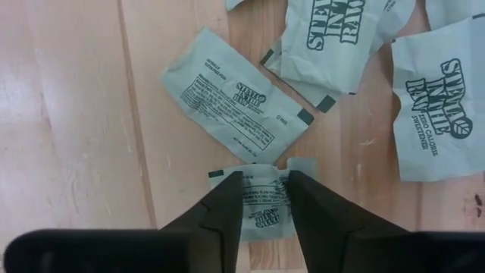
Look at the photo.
The scene depth at the sweetener packet near (223, 93) is 4.1 inches.
The scene depth at the green-and-white Stevia packet near (329, 33) is 3.6 inches.
From one end to the other, the sweetener packet near (223, 93) is roughly 2.3 inches.
The estimated distance from the green-and-white Stevia packet near (329, 33) to the sweetener packet near (223, 93) is 1.8 inches.
In reality, the sweetener packet near (223, 93) is 1.3 inches wide.
